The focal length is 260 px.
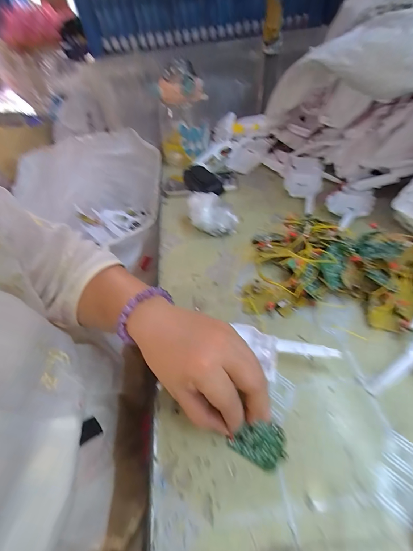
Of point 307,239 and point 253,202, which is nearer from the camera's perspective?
point 307,239

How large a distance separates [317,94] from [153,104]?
604mm

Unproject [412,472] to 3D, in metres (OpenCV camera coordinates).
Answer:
(0.158, 0.151, 0.196)

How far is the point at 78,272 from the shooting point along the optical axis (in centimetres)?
29.6

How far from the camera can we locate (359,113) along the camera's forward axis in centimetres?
36.9

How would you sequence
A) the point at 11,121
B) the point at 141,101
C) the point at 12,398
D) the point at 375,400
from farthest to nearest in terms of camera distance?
the point at 11,121 > the point at 141,101 > the point at 375,400 > the point at 12,398

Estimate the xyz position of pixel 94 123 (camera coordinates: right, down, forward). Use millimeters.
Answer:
(-500, -673, 1135)

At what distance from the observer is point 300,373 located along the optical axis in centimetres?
25.3

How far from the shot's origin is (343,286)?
0.30 metres

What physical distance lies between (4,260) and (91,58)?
1.00m

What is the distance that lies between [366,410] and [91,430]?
27.2 cm

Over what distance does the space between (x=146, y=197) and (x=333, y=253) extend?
0.56 m

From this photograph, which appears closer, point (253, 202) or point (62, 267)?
point (62, 267)

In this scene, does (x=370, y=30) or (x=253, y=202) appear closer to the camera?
(x=370, y=30)

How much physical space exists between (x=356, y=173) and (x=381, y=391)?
0.36 m

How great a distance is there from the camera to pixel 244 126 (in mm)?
612

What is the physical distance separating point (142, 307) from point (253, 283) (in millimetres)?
151

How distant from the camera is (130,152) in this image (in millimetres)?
634

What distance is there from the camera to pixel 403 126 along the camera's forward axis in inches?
13.19

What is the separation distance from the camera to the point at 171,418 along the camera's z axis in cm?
23.5

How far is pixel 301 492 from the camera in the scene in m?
0.19

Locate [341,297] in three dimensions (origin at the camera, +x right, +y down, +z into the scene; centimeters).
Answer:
(16.1, 2.6, 30.6)

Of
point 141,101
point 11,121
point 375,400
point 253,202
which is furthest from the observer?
point 11,121
